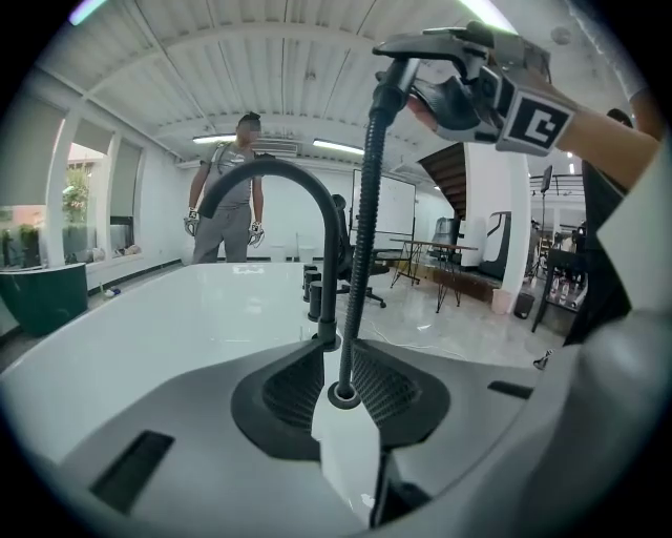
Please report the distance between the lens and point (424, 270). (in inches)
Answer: Its depth is about 110.9 inches.
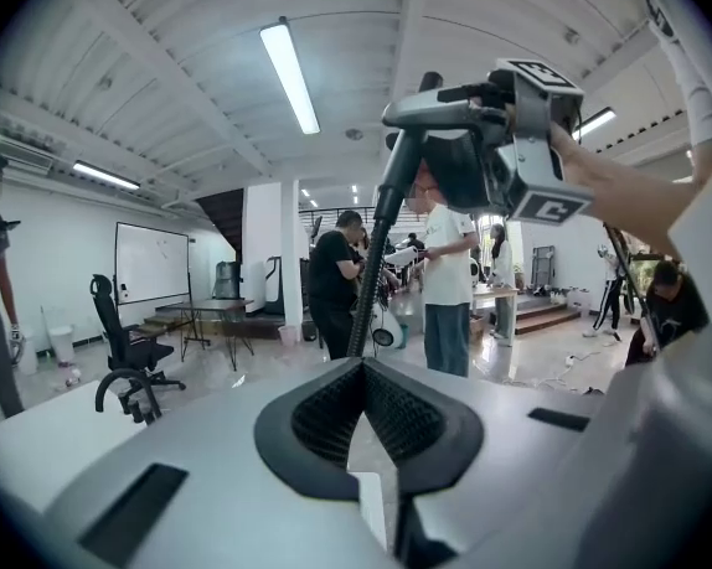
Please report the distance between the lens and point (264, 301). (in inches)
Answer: Its depth is about 130.6 inches.
